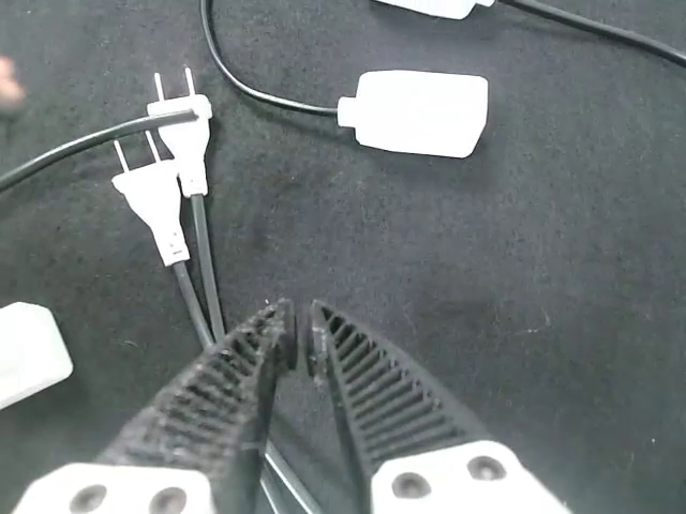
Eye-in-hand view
[INFO] depth at the spot at pixel (300, 194) (centimeters): 19.6
[INFO] depth at the white socket block at (418, 112) (centimeters): 18.0
[INFO] depth at the spot at pixel (590, 54) (centimeters): 21.0
[INFO] depth at the spot at pixel (319, 262) (centimeters): 19.0
[INFO] depth at the spot at pixel (561, 464) (centimeters): 17.6
